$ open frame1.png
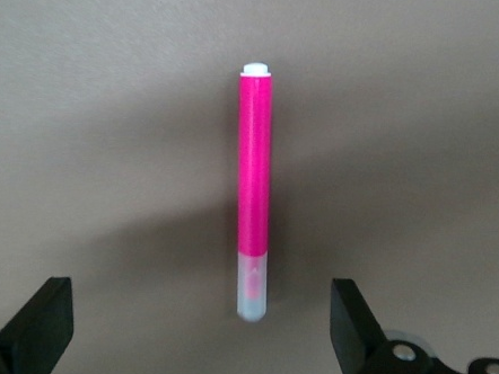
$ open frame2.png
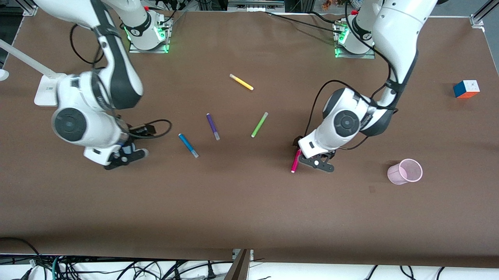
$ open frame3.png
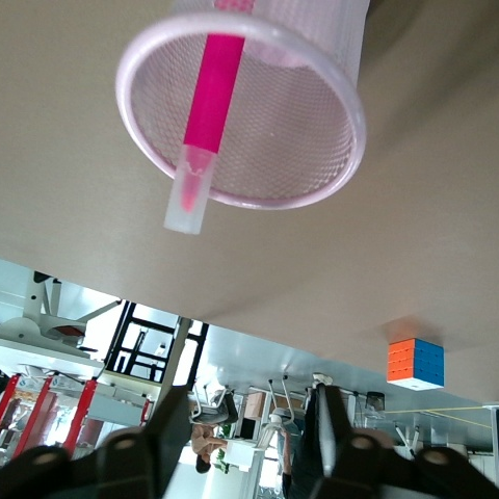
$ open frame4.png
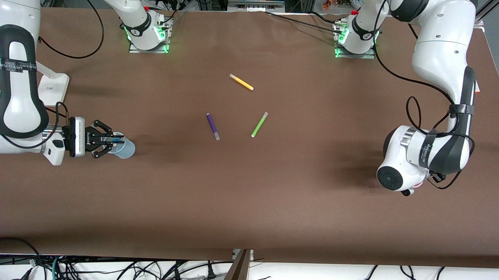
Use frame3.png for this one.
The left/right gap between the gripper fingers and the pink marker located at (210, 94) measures 1.5 centimetres to the left.
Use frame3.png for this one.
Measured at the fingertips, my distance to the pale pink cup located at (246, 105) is 13.6 centimetres.
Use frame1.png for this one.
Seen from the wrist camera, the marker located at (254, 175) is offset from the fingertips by 2.2 centimetres to the right.
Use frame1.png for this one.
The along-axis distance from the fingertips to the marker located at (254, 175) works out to 5.4 centimetres.
